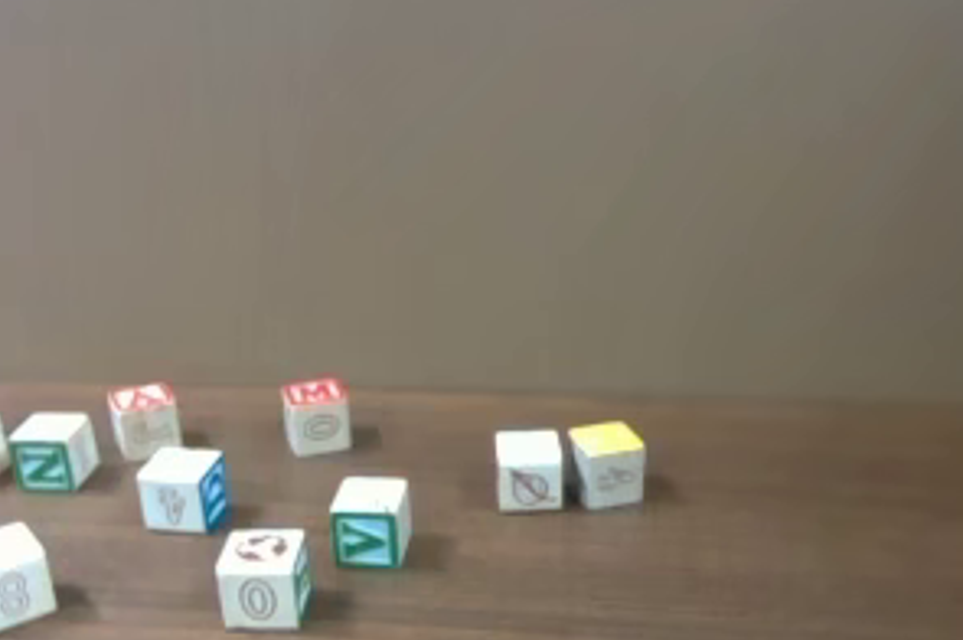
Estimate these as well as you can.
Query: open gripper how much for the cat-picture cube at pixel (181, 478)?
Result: 39 millimeters.
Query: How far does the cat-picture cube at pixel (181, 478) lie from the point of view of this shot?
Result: 484 millimeters.
